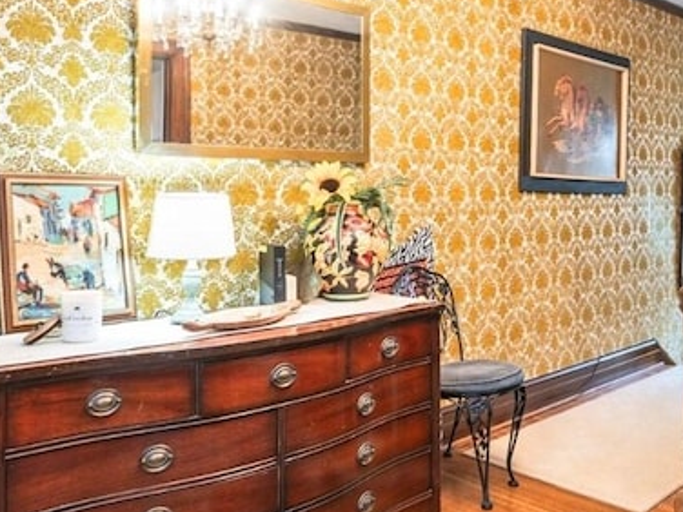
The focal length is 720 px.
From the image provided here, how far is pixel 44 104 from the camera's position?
2.39 meters

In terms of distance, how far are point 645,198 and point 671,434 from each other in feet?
6.23

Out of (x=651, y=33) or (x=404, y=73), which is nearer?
(x=404, y=73)

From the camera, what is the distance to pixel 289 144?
2.99m

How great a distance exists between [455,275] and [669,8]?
2.95 metres

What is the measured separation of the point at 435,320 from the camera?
2.68 meters

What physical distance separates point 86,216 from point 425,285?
5.43 feet

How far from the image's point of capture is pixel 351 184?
287 centimetres

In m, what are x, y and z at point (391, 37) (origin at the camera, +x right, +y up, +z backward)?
(0.24, 1.02, -3.36)

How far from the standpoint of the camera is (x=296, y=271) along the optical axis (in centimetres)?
301

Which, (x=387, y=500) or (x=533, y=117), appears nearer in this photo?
(x=387, y=500)

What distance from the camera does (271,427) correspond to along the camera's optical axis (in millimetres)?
2158

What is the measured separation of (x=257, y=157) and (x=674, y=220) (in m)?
3.77

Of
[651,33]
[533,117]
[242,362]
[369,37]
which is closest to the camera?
[242,362]

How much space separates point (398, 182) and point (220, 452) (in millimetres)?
1474

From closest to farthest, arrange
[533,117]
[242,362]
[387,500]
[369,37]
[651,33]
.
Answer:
[242,362], [387,500], [369,37], [533,117], [651,33]

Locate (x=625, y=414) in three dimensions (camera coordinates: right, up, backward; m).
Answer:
(1.68, -0.94, -4.06)

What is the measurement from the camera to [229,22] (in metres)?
2.78

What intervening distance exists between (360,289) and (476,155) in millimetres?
1388

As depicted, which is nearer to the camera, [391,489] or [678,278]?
[391,489]

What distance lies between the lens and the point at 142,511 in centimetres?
197

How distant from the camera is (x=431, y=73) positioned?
11.6 ft

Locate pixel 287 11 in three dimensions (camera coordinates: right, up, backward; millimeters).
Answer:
(-209, 983, -2945)
